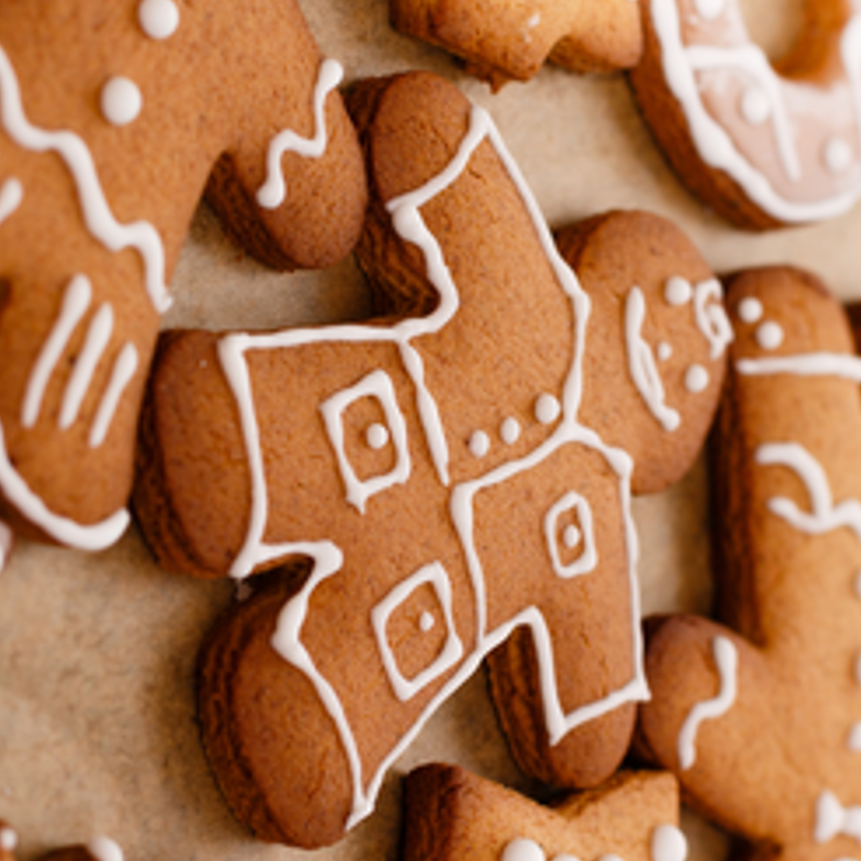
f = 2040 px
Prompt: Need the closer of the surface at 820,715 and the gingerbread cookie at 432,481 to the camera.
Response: The gingerbread cookie at 432,481 sits closer.

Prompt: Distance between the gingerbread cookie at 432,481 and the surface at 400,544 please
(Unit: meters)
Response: The distance is about 0.010 m.

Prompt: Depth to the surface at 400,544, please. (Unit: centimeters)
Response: Approximately 28.1 cm.

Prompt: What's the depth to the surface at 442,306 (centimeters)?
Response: Its depth is about 28.9 cm.

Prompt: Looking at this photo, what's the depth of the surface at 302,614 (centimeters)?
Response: About 27.3 cm from the camera.

